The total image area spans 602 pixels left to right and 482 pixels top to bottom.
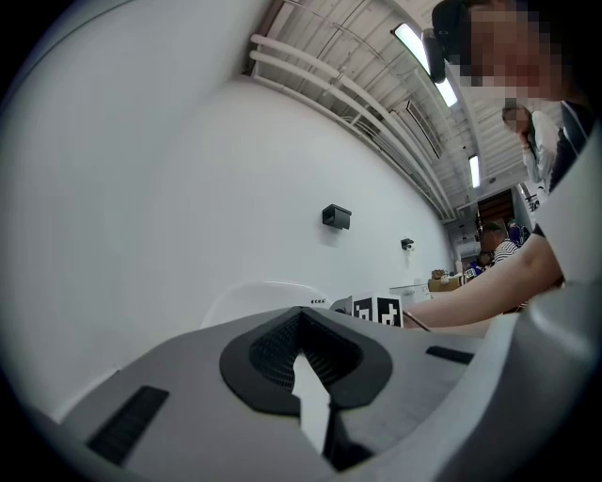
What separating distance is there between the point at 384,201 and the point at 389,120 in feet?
4.232

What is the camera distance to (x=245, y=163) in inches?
31.11

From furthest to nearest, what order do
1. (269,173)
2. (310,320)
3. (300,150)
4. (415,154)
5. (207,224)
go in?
(415,154) → (300,150) → (269,173) → (207,224) → (310,320)

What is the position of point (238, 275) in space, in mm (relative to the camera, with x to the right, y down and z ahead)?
(-293, 164, 617)

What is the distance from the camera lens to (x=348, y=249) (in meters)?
1.013

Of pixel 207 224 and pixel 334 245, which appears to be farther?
pixel 334 245

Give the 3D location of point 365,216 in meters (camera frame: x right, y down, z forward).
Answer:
(0.591, -0.222, 1.240)

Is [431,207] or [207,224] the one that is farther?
[431,207]

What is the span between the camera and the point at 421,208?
7.786 ft

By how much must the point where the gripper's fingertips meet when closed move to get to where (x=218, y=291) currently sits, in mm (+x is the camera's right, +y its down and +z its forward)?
(-373, 173, 444)

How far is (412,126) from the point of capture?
1.517 m

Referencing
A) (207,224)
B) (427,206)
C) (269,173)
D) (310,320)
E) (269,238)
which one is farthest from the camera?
(427,206)

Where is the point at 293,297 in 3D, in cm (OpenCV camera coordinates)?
(-2.3, 17.9, 42.0)

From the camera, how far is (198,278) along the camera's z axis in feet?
1.726

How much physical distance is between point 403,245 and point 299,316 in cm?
186.6

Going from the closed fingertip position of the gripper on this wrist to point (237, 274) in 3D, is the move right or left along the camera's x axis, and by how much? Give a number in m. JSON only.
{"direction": "left", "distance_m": 0.305}

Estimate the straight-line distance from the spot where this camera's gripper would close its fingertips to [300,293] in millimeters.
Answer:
344

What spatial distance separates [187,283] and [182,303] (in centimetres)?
8.8

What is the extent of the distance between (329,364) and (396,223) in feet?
6.196

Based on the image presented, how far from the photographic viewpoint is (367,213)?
1264 mm

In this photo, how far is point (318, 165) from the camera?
43.74 inches

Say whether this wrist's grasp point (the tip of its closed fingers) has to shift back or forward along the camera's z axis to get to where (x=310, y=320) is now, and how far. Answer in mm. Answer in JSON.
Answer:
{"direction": "back", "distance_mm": 21}

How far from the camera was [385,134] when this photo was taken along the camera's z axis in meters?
1.684

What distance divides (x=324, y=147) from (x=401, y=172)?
1.991 metres

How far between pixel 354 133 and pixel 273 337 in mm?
2412

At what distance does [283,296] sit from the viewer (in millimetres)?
411
